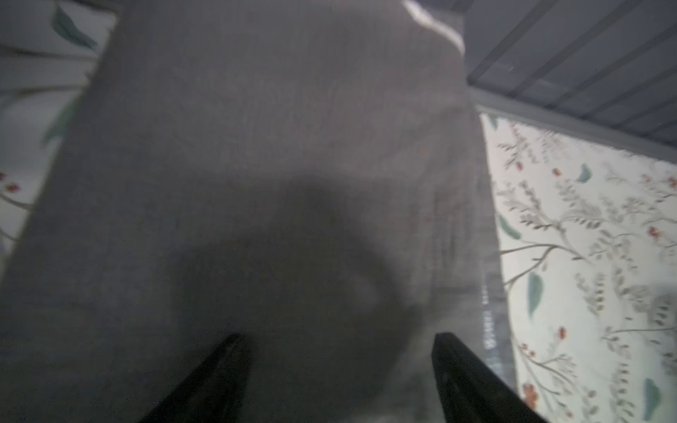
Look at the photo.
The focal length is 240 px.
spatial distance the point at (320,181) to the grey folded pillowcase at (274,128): 3.1 cm
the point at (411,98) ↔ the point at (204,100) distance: 10.7 cm
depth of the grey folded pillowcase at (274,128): 10.8 cm
